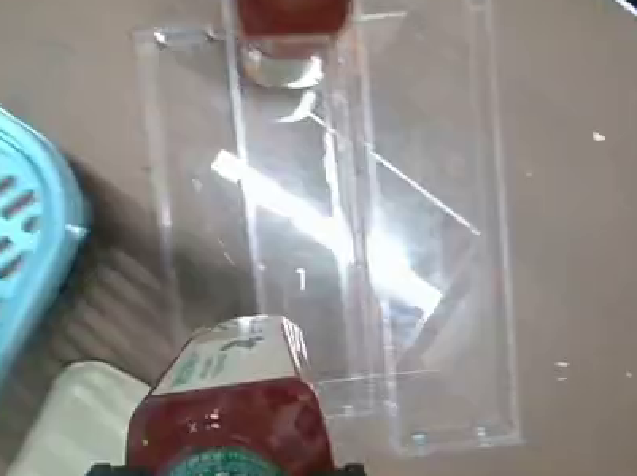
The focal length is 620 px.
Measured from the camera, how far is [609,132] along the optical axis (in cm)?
54.8

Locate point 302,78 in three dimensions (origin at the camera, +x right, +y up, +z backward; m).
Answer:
(-0.012, 0.113, -0.453)

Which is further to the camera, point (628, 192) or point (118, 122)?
point (628, 192)

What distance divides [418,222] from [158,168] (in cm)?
22.4

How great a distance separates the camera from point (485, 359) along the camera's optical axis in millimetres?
541

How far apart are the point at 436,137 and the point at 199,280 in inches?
9.16

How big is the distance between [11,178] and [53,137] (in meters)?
0.049

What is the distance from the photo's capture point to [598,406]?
55.2 centimetres

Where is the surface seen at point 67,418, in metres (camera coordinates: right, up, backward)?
(-0.219, -0.157, -0.507)

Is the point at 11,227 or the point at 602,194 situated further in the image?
the point at 602,194

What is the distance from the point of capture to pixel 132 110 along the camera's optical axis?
0.512m

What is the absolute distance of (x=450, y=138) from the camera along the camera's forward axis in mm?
536

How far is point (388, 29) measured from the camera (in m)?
0.530

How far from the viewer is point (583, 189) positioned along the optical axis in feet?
1.795

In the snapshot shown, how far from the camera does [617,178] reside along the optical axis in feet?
1.803

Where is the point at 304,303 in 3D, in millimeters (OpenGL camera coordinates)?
(-13, -57, -525)

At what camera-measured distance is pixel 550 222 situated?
54.5 centimetres

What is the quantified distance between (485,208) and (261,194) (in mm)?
190

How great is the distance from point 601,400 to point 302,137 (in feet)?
1.147

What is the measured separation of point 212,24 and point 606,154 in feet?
1.141
